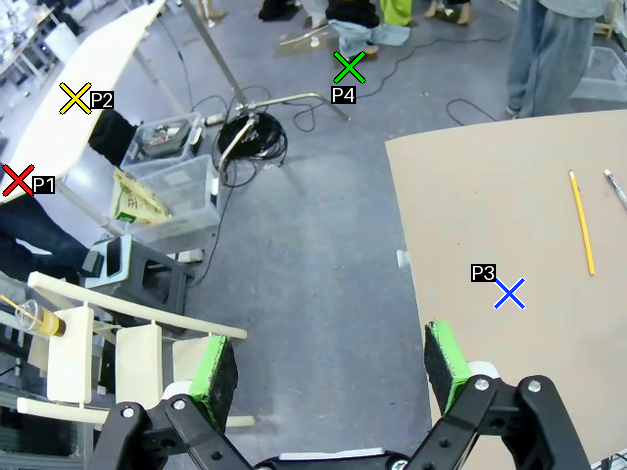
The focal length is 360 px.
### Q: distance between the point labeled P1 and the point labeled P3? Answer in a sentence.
I get 1.60 metres.

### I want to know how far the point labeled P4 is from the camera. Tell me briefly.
Approximately 2.04 metres.

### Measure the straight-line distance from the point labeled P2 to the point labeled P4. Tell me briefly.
About 1.59 metres.

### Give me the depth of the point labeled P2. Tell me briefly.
Roughly 1.17 metres from the viewpoint.

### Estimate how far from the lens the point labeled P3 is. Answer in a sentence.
That's 0.45 metres.

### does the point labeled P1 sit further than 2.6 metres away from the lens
No.

